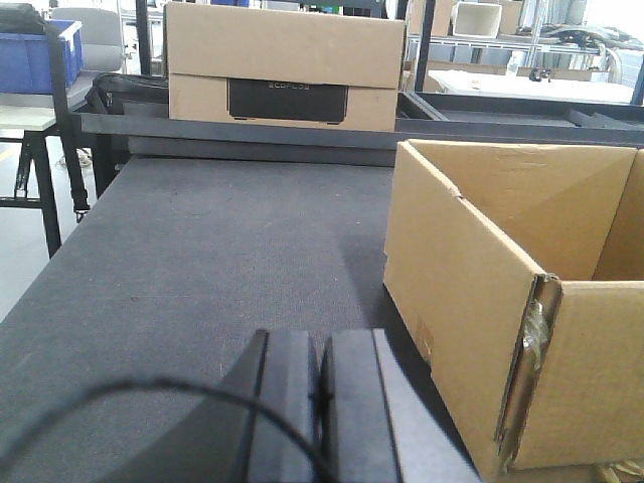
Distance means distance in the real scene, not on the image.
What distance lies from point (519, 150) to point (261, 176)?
0.534 m

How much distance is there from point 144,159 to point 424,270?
734 mm

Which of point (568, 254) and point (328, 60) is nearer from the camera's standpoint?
point (568, 254)

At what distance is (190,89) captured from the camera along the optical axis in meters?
0.999

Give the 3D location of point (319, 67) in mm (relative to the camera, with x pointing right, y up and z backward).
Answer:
(20, 308, -1011)

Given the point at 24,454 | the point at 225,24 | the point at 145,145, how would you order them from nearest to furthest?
the point at 24,454
the point at 225,24
the point at 145,145

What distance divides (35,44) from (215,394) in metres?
1.622

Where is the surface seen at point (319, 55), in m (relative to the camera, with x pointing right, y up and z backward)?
(0.019, 0.330, -1.003)

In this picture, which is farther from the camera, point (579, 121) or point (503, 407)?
point (579, 121)

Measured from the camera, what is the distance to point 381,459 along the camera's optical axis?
0.066 m

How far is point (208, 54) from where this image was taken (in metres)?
0.975

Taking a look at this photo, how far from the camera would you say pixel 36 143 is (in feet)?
4.499

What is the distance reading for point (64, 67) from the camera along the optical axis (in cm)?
139.8

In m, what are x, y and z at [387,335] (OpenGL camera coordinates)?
(0.088, -0.130, -0.559)

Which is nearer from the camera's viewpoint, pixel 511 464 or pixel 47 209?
pixel 511 464

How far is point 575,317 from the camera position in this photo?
0.307 m

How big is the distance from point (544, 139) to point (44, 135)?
1250 millimetres

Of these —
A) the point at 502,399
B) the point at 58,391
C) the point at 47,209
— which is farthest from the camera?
the point at 47,209

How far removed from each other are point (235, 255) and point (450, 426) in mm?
374

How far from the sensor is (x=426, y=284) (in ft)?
1.620

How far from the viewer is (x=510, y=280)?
332mm

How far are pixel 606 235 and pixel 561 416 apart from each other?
15.45 inches

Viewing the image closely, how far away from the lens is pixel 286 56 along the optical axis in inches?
39.15
